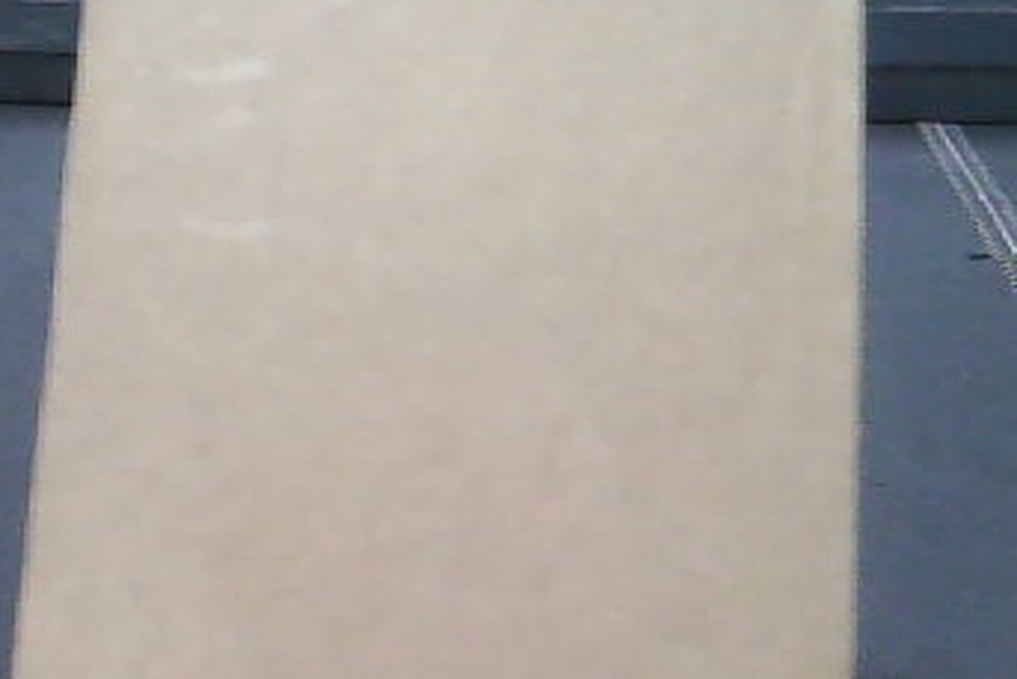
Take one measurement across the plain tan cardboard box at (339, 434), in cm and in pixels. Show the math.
Real size ≈ 4.7 cm
Edge pixels: (44, 428), (853, 445)
Size in the image = sqrt((853 - 44)^2 + (445 - 428)^2) = 809 px
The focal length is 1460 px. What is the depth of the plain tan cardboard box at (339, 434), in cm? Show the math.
Depth = focal length * real size / size in the image = 1460 * 4.7 / 809 = 8.5 cm
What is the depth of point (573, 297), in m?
0.084
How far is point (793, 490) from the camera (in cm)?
8.4
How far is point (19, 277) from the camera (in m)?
0.856
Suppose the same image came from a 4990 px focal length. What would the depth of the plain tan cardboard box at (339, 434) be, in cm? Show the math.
Depth = focal length * real size / size in the image = 4990 * 4.7 / 809 = 29.0 cm
